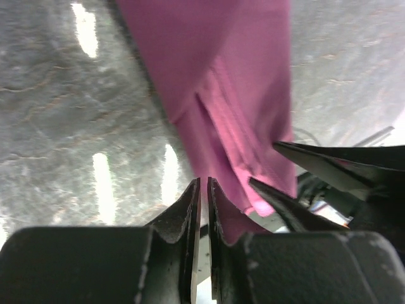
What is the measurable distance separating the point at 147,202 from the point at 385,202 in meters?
0.160

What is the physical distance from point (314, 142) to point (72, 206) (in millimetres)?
280

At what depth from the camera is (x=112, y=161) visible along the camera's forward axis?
0.136 m

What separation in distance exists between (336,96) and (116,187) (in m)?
0.251

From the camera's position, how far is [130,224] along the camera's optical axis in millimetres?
178

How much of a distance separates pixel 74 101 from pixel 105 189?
0.058m

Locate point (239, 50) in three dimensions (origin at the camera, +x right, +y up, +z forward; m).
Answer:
(0.019, 0.058, 0.142)

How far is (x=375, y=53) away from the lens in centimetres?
27.5

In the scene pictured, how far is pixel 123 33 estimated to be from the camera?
0.335ft

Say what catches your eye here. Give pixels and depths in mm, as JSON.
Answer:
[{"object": "napkin", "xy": [240, 95], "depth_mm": 159}]

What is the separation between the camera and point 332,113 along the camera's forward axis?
29.5 cm

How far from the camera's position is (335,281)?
3.0 cm

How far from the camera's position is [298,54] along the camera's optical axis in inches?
7.31

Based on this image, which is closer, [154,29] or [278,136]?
[154,29]

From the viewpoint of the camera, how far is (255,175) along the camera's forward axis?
203 millimetres

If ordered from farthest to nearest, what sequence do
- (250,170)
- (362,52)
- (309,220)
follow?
1. (362,52)
2. (250,170)
3. (309,220)

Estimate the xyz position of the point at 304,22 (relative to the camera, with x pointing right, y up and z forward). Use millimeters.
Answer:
(68, 90, 169)

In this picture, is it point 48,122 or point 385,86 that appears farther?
point 385,86
